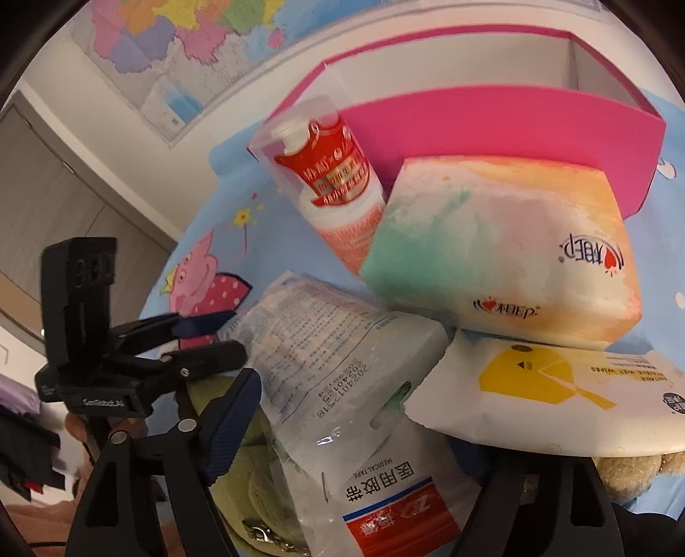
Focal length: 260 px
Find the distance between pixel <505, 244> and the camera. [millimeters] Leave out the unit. 94
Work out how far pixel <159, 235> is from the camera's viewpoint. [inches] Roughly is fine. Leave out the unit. 44
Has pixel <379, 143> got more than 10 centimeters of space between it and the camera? Yes
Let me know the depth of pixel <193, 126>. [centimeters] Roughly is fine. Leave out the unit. 44
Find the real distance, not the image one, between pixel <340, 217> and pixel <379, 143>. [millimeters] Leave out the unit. 71
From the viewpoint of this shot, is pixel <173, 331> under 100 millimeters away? No
